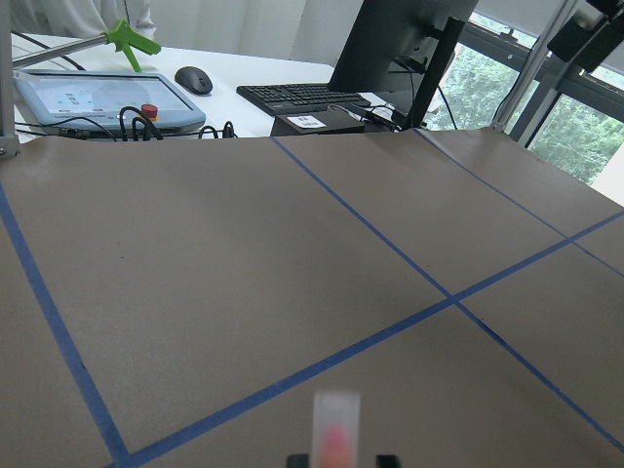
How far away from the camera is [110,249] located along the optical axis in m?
0.432

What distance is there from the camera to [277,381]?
0.373m

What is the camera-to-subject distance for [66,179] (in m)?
0.494

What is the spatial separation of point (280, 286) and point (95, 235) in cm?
18.8

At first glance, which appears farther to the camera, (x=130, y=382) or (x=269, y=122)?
(x=269, y=122)

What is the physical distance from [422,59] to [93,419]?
1091 millimetres

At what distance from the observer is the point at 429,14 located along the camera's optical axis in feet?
3.388

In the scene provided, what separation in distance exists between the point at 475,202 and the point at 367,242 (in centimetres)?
32.1

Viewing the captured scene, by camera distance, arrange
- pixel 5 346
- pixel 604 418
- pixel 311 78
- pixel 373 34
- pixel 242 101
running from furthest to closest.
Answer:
pixel 311 78
pixel 242 101
pixel 373 34
pixel 604 418
pixel 5 346

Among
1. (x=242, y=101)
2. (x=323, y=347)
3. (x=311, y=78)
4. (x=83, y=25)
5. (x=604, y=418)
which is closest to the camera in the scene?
(x=323, y=347)

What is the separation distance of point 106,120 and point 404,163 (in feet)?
1.744

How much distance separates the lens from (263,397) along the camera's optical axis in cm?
35.7

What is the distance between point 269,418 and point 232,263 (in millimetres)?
176

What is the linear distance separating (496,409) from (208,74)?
106.1cm

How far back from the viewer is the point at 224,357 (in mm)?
375

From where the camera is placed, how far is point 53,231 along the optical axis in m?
0.425

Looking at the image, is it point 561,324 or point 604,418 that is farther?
point 561,324

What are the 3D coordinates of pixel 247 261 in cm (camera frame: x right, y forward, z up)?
(-6.9, 48.1, -2.8)

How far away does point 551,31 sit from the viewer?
1.113 meters

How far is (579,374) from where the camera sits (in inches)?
19.98

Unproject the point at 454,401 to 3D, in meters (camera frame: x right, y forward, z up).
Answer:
(0.132, 0.417, -0.153)

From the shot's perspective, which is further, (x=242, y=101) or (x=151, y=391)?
(x=242, y=101)

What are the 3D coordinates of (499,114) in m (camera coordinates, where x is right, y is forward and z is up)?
(0.512, 1.236, 0.332)
